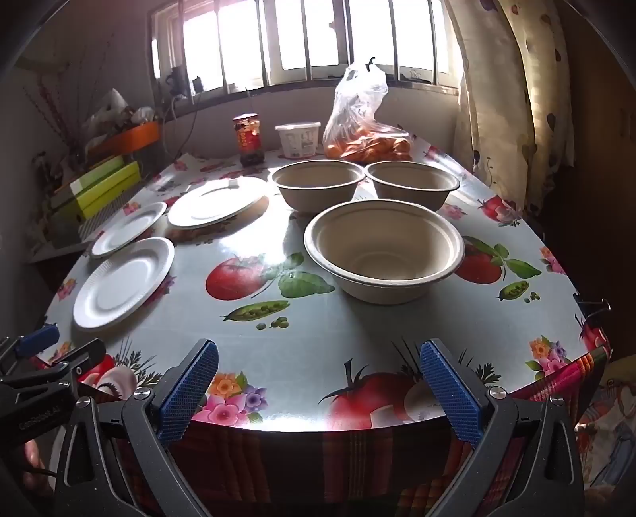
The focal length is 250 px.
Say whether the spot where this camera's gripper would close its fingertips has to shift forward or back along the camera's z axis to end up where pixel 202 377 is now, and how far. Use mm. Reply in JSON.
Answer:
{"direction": "back", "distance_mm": 41}

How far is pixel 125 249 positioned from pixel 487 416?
1.435 feet

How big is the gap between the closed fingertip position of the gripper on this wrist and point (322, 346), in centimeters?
4.5

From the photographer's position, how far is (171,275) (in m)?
0.252

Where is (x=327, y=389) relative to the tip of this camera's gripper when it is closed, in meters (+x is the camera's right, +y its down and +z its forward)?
(0.005, 0.039, 0.014)

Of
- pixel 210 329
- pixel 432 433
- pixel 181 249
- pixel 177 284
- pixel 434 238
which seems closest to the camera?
pixel 432 433

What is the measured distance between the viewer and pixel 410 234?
232 millimetres

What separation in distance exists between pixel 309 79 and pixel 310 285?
73.0 cm

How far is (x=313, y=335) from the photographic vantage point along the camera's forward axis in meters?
0.179

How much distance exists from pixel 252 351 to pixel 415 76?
0.922 m

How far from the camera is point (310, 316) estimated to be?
0.193 meters

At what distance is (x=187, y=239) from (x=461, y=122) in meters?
0.824

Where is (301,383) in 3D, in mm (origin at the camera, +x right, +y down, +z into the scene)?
(-10, 74, 148)

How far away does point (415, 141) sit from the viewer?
0.554 metres

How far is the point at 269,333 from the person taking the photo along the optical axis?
0.602 feet

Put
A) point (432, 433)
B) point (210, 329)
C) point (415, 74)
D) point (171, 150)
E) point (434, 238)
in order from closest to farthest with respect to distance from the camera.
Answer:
point (432, 433) < point (210, 329) < point (434, 238) < point (415, 74) < point (171, 150)

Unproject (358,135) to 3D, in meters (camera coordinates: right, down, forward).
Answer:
(0.093, -0.307, 0.491)

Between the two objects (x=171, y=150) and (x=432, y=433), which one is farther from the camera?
(x=171, y=150)

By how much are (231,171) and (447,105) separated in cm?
72.5

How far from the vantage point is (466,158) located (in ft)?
2.059

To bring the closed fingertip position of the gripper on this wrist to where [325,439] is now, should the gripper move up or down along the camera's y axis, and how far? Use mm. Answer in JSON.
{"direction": "down", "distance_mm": 59}

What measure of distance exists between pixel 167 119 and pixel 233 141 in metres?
0.300

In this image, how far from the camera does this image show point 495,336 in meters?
0.154

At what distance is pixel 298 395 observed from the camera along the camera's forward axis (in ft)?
0.464

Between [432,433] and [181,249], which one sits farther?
[181,249]

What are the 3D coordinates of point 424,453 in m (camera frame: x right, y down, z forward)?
(0.063, 0.109, 0.105)

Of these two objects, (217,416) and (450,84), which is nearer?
(217,416)
